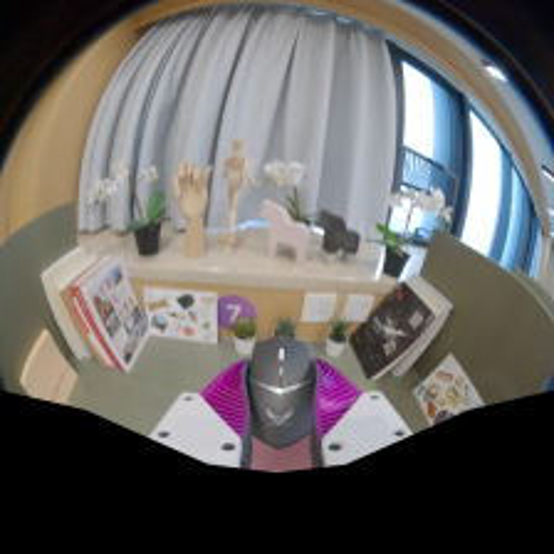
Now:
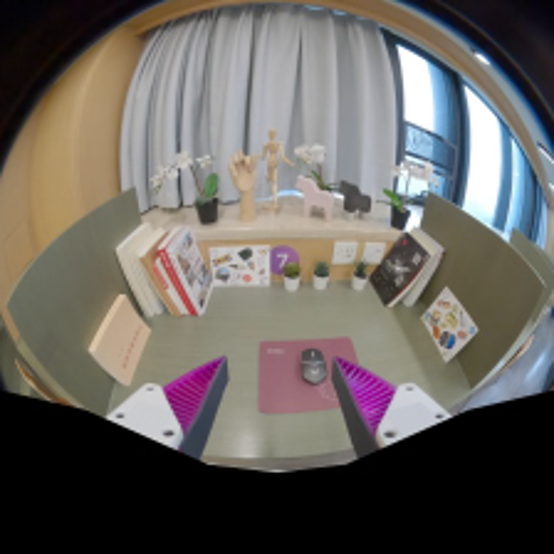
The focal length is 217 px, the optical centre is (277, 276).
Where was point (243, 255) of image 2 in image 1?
[183, 303]
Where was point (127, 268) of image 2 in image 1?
[51, 300]
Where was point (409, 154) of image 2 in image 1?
[404, 184]
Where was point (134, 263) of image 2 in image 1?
[57, 296]
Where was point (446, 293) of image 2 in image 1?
[449, 362]
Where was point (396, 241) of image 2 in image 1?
[389, 293]
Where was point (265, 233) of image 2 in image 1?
[211, 276]
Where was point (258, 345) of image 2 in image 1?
hidden
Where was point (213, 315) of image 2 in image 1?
[142, 374]
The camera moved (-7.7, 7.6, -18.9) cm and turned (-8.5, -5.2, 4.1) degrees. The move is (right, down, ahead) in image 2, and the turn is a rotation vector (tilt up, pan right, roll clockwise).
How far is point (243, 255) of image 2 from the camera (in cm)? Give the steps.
Match in image 1: (183, 303)
Lens distortion: too large to triangulate
Depth ≈ 74.5 cm
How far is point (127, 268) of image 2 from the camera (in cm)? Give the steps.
Match in image 1: (51, 300)
Lens distortion: too large to triangulate
Depth ≈ 52.6 cm
